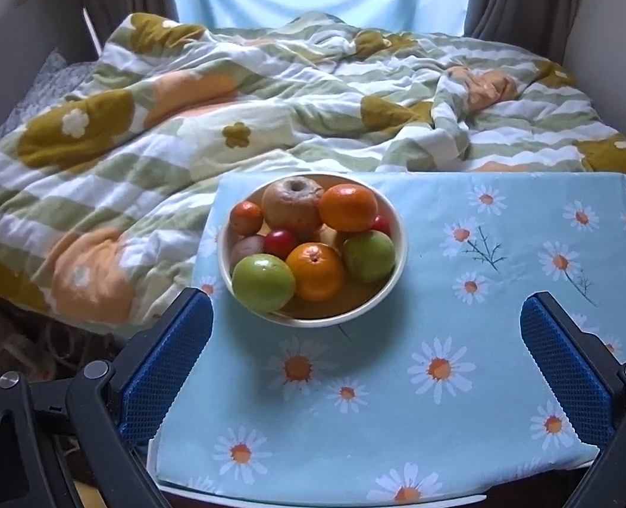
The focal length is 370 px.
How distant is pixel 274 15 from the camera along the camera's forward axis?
1.354 meters

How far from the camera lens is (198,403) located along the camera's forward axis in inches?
12.67

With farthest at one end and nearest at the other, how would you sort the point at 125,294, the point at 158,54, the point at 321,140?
the point at 158,54
the point at 321,140
the point at 125,294

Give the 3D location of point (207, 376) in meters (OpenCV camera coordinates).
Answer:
(-0.105, 0.123, 0.338)

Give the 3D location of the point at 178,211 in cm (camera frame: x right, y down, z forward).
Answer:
(-27.5, -7.7, 71.2)

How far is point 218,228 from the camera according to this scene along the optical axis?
0.447m

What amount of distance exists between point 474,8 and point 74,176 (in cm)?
156.3

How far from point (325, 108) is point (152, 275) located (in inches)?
21.42

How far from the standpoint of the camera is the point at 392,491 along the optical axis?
26.2cm

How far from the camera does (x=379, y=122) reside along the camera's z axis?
2.655 feet

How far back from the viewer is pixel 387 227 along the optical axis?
39.9cm

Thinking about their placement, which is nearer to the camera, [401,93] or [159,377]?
[159,377]

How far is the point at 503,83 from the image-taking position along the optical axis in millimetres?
889

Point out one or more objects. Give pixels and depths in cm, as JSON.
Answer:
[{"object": "daisy-print cloth", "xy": [490, 359], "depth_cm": 32.5}, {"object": "orange", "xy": [315, 271], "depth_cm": 34.0}, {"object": "white bowl", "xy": [312, 320], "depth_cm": 33.1}, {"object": "bed", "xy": [133, 157], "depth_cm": 75.2}]

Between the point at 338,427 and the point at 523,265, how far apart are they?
10.82 inches

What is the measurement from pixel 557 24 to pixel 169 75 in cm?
148.2

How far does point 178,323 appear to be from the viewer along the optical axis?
100 mm

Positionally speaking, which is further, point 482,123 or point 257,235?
point 482,123
